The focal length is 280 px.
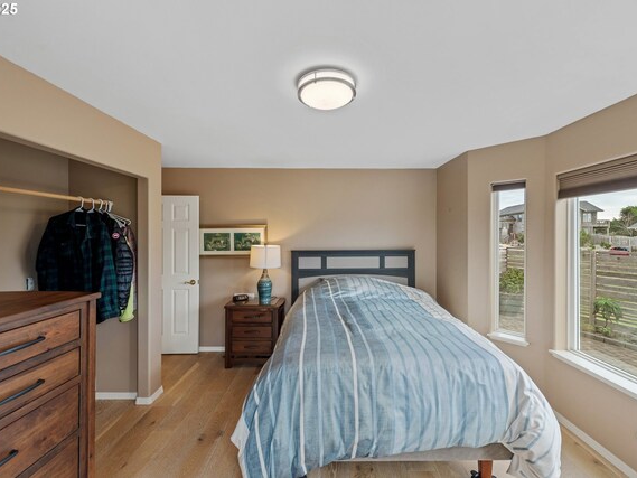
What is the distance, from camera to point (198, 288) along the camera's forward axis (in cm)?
352

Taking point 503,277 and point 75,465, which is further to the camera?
point 503,277

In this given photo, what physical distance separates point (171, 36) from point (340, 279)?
8.50 feet

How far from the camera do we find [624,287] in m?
1.97

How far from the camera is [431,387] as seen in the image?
60.5 inches

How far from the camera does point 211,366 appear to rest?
3222 mm

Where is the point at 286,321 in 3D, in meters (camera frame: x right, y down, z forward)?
(-0.28, 0.72, 2.46)

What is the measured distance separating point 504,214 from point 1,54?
3689 mm

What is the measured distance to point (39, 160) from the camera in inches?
90.8

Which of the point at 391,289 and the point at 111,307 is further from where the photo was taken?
the point at 391,289

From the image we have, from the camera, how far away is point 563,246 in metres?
2.30

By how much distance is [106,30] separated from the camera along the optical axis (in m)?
1.21

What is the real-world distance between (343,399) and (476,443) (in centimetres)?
75

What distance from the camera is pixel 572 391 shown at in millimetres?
2145

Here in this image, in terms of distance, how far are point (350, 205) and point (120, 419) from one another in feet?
9.99

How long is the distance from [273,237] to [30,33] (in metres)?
2.62

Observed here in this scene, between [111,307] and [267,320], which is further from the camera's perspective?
[267,320]

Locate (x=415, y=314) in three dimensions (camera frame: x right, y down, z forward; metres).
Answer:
(0.84, 0.65, 2.43)

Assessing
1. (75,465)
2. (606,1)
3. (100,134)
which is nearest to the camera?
(606,1)

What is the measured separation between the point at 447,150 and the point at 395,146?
579mm

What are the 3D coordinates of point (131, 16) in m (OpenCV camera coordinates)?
(-0.73, -0.87, 1.12)

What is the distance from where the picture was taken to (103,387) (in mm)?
2618

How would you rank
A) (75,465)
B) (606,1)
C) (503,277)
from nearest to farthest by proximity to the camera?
(606,1), (75,465), (503,277)
